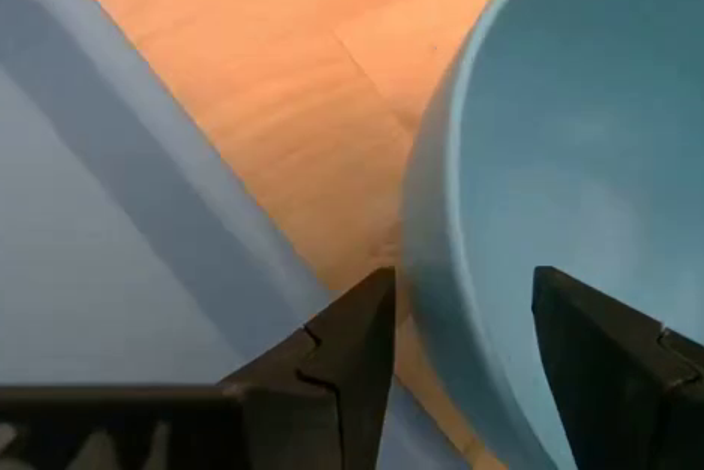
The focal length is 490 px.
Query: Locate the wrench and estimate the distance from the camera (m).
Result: Wrench not found
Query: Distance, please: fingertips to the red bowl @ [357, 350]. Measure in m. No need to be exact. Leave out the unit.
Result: Not found
Query: Where in the image do you see a bowl, and how far from the camera (in m)?
Result: [638, 186], 0.17 m
